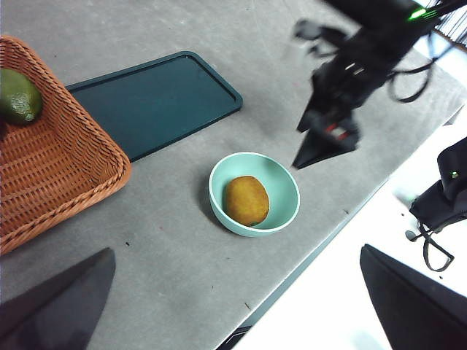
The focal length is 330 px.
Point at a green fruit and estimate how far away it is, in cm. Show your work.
Position in the image: (18, 97)
Edge pixels: (21, 74), (21, 125)
Apparent size = 125 - 74 = 51 px
True size ≈ 6.5 cm
Depth = focal length * true size / apparent size = 330 * 6.5 / 51 = 42.1 cm
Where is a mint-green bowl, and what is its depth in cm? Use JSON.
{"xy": [286, 177], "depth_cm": 45.2}
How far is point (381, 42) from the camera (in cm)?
32.6
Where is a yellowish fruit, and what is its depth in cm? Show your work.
Position in the image: (246, 200)
Edge pixels: (224, 201), (268, 201)
Apparent size = 268 - 224 = 44 px
True size ≈ 5.8 cm
Depth = focal length * true size / apparent size = 330 * 5.8 / 44 = 43.5 cm
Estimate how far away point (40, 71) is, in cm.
43.0
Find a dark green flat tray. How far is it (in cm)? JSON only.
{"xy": [155, 100], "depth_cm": 53.7}
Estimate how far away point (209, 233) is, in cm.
43.2
